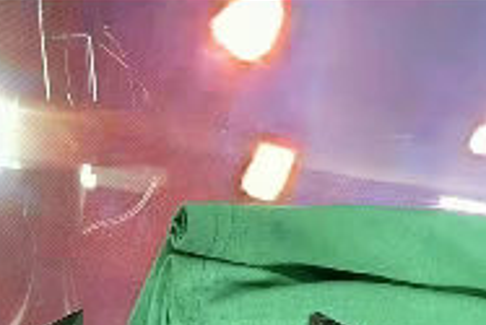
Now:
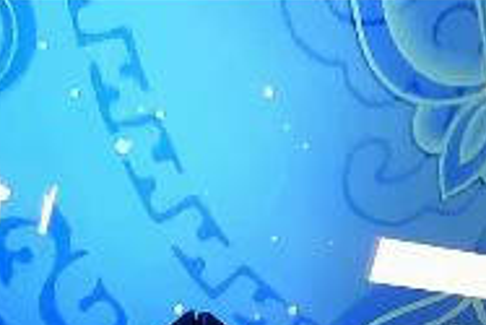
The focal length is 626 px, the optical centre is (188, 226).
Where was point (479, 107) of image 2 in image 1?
out of view
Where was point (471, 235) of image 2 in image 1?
out of view
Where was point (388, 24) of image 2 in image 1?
out of view
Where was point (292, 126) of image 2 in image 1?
out of view
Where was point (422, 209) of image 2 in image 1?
out of view
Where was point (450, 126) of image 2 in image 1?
out of view
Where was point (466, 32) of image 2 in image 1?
out of view
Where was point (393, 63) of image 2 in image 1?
out of view
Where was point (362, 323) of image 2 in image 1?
out of view
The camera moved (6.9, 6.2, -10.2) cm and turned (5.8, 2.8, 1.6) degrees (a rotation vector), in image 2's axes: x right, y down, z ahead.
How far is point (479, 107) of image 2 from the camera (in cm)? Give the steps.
Same point in image 1: out of view, so can't triangulate
Depth by eye ~ 43.1 cm
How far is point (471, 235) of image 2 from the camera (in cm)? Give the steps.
Same point in image 1: out of view, so can't triangulate
Depth by eye ~ 45.8 cm
